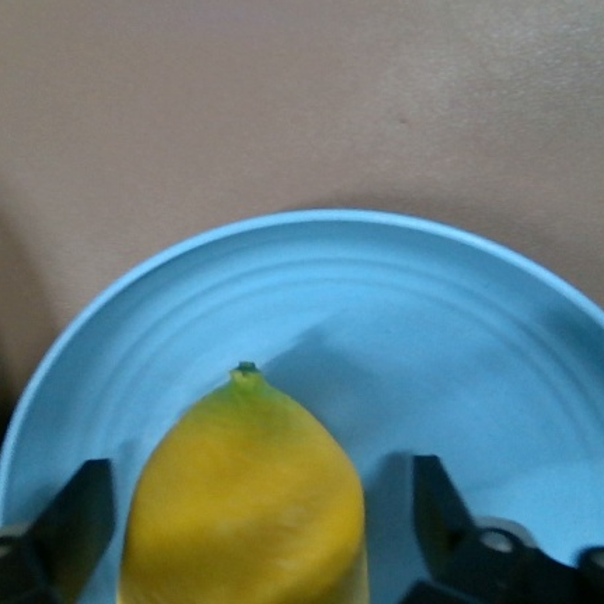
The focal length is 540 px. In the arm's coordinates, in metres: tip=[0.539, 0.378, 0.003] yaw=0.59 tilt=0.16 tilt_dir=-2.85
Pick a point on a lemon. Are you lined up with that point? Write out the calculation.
Lemon: pixel (248, 516)
Spot straight below the gripper: (264, 467)
Offset right in the image ≈ 0.006 m (as if seen from straight overhead; perspective puts the point's pixel left of the landing spot)
Offset up in the image ≈ 0.009 m (as if seen from straight overhead; perspective puts the point's pixel below the landing spot)
Image right, in the arm's axes = (cos(yaw), sin(yaw)) = (cos(0.59), sin(0.59)) = (0.831, 0.556)
Image up, in the arm's axes = (-sin(yaw), cos(yaw)) = (-0.556, 0.831)
Move = offset right · image right + offset up · image up = 0.006 · (0.831, 0.556) + 0.009 · (-0.556, 0.831) = (0.000, 0.011) m
Goal = tip + move = (0.539, 0.378) + (0.000, 0.011) = (0.539, 0.389) m
Distance to move = √(0.000² + 0.011²) = 0.011 m
Lined up (within 0.02 m)? 0.011 < 0.02, so yes
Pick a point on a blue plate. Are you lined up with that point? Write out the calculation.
Blue plate: pixel (423, 338)
Spot straight below the gripper: (264, 467)
Offset right in the image ≈ 0.046 m
Offset up in the image ≈ 0.042 m
Image right, in the arm's axes = (cos(yaw), sin(yaw)) = (cos(0.59), sin(0.59)) = (0.831, 0.556)
Image up, in the arm's axes = (-sin(yaw), cos(yaw)) = (-0.556, 0.831)
Move = offset right · image right + offset up · image up = 0.046 · (0.831, 0.556) + 0.042 · (-0.556, 0.831) = (0.015, 0.060) m
Goal = tip + move = (0.539, 0.378) + (0.015, 0.060) = (0.554, 0.438) m
Distance to move = √(0.015² + 0.060²) = 0.062 m
Lined up (within 0.02 m)? 0.062 ≥ 0.02, so no
